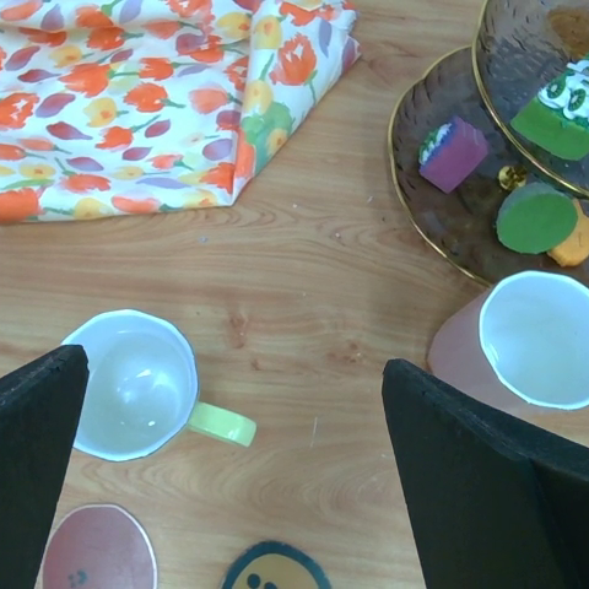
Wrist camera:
If the arm jogs its gripper a bit to the right in the camera image, does that move it away from or toward the yellow-green mug? Away from.
If a perception system reported the yellow-green mug's side relative to the gripper in the camera view without error, which side would it report, right or left? Left.
